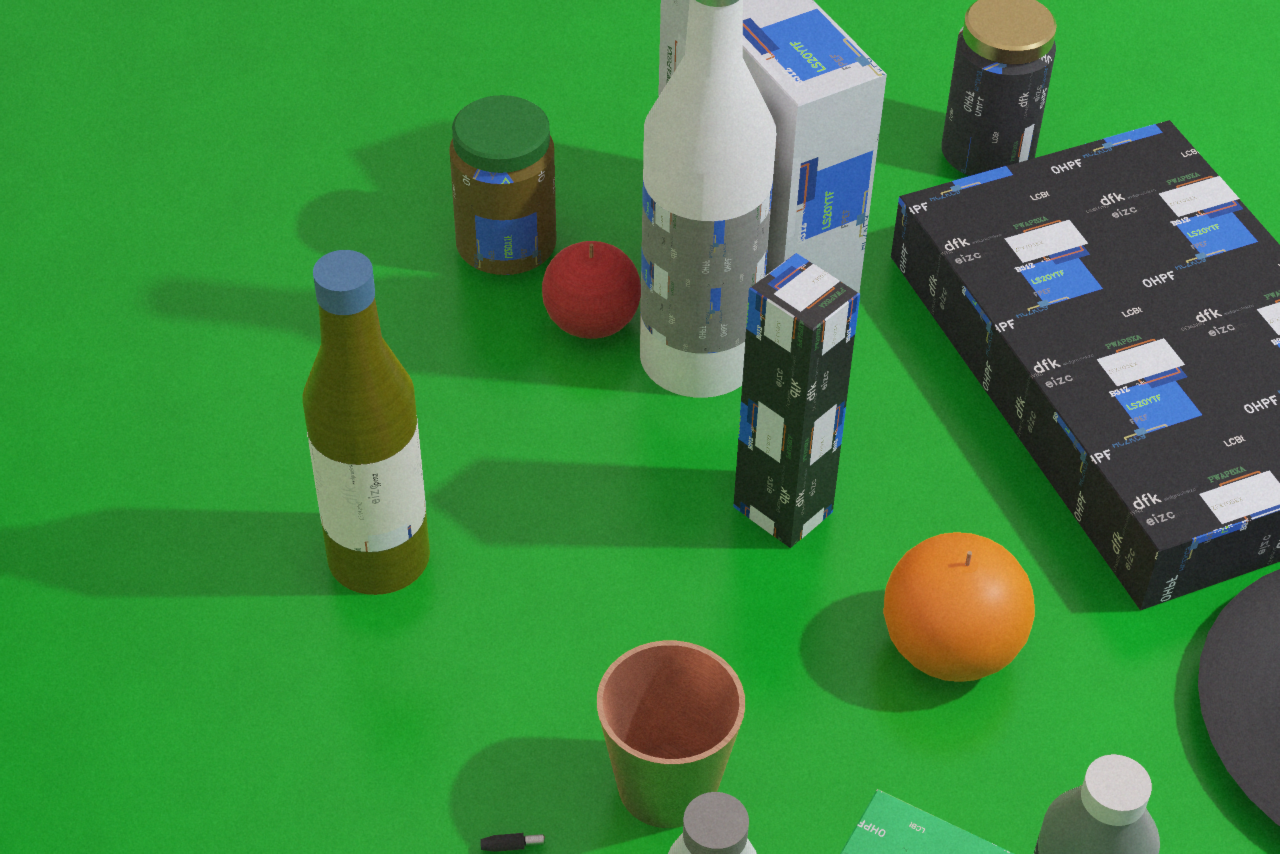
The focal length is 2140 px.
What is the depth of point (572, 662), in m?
1.21
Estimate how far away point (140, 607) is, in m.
1.23
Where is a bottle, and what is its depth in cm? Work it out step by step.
Position in the image: (363, 437)
Edge pixels: (306, 427), (416, 416)
Span in pixels = √((416 - 306)² + (427 - 416)²) = 111 px
True span ≈ 5.8 cm
Distance from the camera = focal length · true span / span in pixels = 2140 · 5.8 / 111 = 111.8 cm
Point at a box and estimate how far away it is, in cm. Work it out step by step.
Position in the image: (794, 397)
Edge pixels: (741, 394), (845, 407)
Span in pixels = √((845 - 741)² + (407 - 394)²) = 105 px
True span ≈ 5.8 cm
Distance from the camera = focal length · true span / span in pixels = 2140 · 5.8 / 105 = 118.2 cm
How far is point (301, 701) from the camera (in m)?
1.19
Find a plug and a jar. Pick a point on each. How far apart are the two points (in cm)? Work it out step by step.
Plug: pixel (510, 842), depth ≈ 112.0 cm
Jar: pixel (503, 185), depth ≈ 134.6 cm
Offset in the image plane ≈ 36.9 cm
Depth offset = 134.6 - 112.0 = 22.6 cm
Straight-line distance = √(offset in the image plane² + depth offset²) = √(36.9² + 22.6²) = 43.3 cm
